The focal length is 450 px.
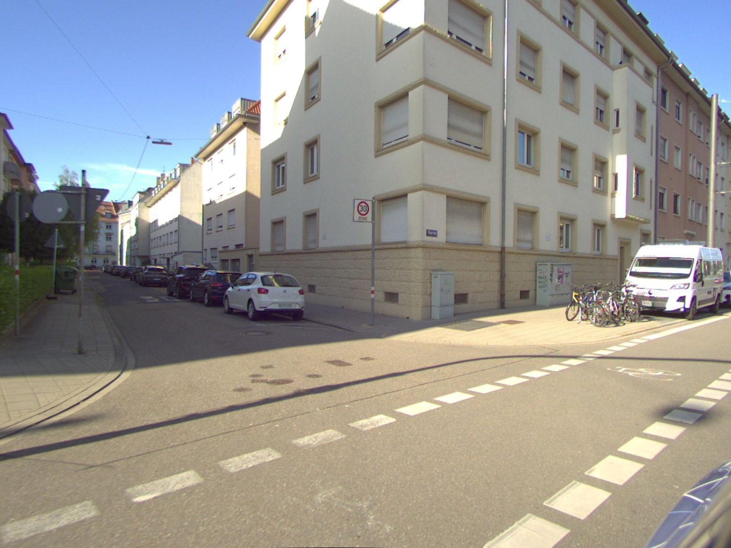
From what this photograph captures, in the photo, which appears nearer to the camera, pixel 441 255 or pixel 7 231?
pixel 441 255

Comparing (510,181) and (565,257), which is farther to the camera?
(565,257)

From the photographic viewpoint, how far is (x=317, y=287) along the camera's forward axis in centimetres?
1895

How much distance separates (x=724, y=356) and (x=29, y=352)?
39.6 feet

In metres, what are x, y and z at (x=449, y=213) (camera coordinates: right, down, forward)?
(2.62, -1.85, 14.52)

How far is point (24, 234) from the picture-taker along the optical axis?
28.5m

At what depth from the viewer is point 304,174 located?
1995cm

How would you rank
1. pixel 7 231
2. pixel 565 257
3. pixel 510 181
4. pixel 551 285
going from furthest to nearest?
pixel 7 231 > pixel 565 257 > pixel 551 285 > pixel 510 181

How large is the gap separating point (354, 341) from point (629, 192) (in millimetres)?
19854

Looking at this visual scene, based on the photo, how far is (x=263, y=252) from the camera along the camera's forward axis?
79.5ft

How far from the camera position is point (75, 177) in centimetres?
7275

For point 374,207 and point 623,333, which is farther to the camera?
point 374,207

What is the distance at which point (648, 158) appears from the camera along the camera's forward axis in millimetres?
25346

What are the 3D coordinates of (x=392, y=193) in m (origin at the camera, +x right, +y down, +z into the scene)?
(0.84, -2.45, 14.51)

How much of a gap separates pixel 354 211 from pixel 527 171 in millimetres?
8660

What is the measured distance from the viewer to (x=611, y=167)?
23298 millimetres

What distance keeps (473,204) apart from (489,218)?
32.4 inches

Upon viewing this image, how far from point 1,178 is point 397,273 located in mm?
42273

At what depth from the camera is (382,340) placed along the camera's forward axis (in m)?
9.81

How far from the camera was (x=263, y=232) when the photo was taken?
80.0 ft

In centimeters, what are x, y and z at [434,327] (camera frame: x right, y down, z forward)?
(175, 131, 1174)

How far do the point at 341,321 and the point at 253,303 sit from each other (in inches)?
104

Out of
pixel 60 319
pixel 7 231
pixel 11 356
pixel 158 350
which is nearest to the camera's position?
pixel 11 356
